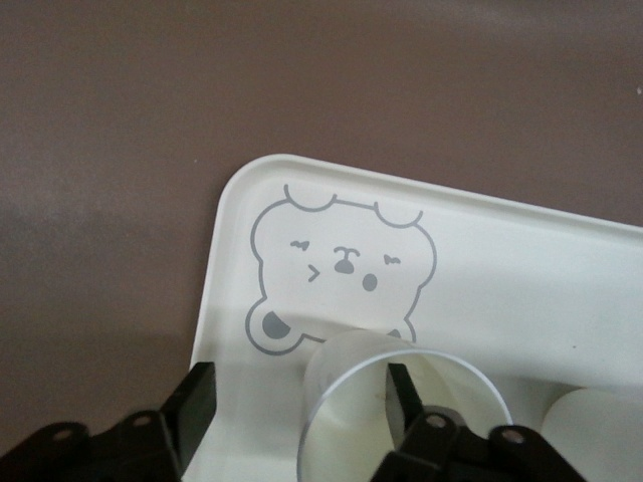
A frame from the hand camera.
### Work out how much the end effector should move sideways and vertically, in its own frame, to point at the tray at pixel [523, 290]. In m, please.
0.126 meters to the right, 0.030 meters up

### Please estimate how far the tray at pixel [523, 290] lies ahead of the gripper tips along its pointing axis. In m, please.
0.064 meters

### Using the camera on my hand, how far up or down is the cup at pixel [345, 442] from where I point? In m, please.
0.045 meters down

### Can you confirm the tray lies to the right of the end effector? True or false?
true

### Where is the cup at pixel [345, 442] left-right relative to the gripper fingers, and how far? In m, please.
0.021 meters to the right

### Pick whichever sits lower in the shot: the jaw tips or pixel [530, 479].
pixel [530, 479]

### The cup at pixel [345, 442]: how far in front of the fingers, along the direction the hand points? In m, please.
0.036 meters

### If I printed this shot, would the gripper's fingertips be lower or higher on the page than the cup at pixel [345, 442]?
higher

